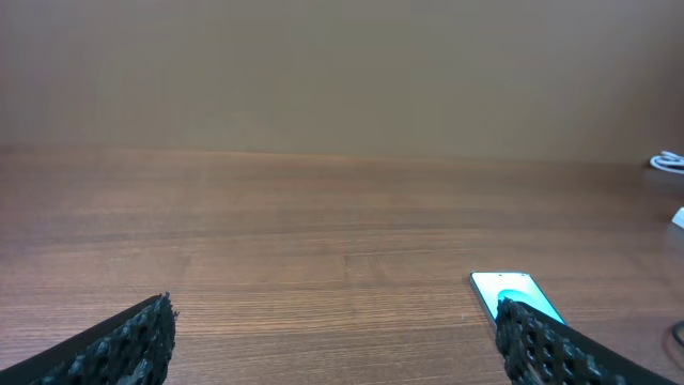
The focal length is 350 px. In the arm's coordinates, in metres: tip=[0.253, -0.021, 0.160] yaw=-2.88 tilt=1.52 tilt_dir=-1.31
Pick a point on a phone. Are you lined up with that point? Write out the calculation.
Phone: pixel (502, 285)
Spot straight below the gripper: below the picture
Error right in the picture ≈ 0.182 m
Error up in the picture ≈ 0.202 m
Picture right, in the arm's axes = (cos(yaw), sin(yaw)) = (cos(-2.88), sin(-2.88)) = (-0.966, -0.259)
Picture up, in the arm's axes = (-sin(yaw), cos(yaw)) = (0.259, -0.966)
Move = error right × picture right + error up × picture up = 0.182 × (-0.966, -0.259) + 0.202 × (0.259, -0.966) = (-0.123, -0.242) m
New position = tip + move = (0.253, -0.021) + (-0.123, -0.242) = (0.130, -0.263) m
Length of the move = √((-0.123)² + (-0.242)²) = 0.271 m
Lined up (within 0.02 m)? 0.271 ≥ 0.02, so no
